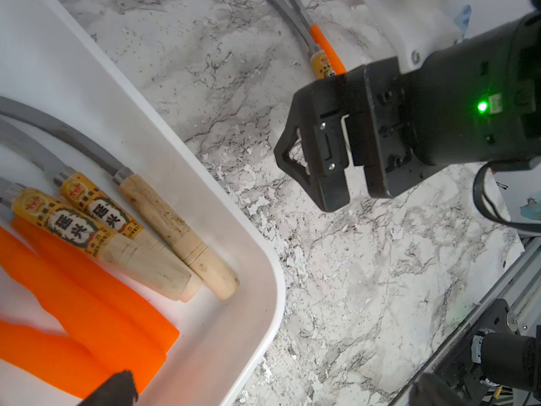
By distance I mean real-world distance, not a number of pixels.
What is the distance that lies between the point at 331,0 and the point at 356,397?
50.4 centimetres

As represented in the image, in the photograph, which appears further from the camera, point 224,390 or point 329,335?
point 329,335

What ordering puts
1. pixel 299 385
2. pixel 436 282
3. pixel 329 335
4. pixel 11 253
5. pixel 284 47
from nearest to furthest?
pixel 11 253
pixel 299 385
pixel 329 335
pixel 284 47
pixel 436 282

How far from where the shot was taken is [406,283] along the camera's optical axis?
382mm

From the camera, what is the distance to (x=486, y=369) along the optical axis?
1.214 ft

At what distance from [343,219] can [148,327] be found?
0.25m

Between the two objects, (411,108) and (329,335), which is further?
(329,335)

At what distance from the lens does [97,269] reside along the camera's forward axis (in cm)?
20.8

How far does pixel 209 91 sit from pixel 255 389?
28.8 cm

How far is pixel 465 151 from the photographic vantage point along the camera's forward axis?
14.3 cm

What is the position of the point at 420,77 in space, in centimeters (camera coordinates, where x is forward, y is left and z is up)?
(15.2, -7.7, 6.0)

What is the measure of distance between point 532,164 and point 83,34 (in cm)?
26.7

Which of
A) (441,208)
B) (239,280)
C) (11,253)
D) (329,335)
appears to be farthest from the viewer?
(441,208)

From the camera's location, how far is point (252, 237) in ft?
0.72

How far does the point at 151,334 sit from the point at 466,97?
244 mm

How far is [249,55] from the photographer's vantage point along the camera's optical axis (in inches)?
13.81

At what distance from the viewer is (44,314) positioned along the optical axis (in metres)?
0.20

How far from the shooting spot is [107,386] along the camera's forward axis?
0.08 meters

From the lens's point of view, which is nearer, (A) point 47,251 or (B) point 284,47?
(A) point 47,251

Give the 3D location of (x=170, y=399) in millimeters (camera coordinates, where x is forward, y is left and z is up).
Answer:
(212, 79, -145)

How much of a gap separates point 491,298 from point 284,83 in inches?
17.87

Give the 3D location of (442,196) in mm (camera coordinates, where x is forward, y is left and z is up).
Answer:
(462, -276, 9)

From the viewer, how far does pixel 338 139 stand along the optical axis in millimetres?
164
